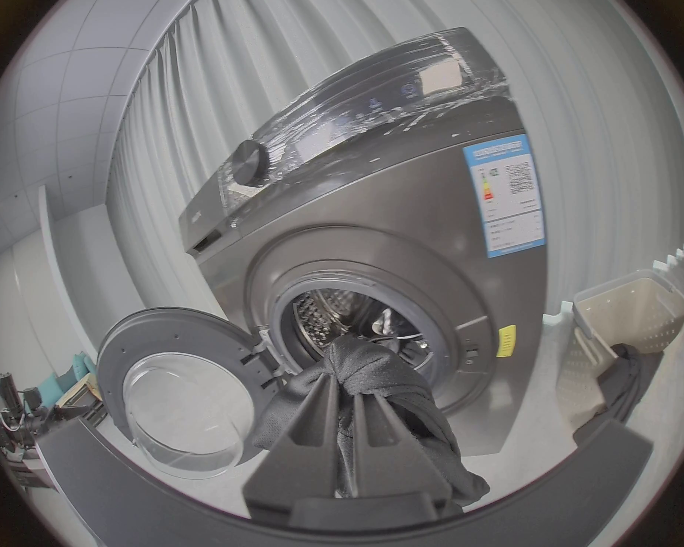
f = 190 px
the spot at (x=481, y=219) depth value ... 15.9 centimetres
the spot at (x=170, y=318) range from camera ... 28.4 centimetres
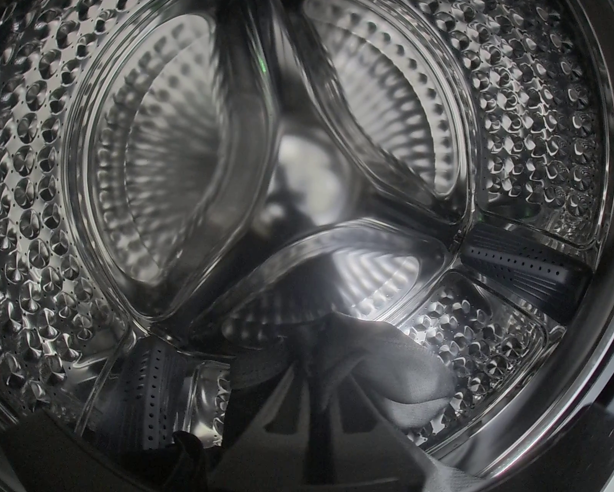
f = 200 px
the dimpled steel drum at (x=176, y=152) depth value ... 14.9 centimetres
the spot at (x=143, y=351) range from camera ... 15.8 centimetres
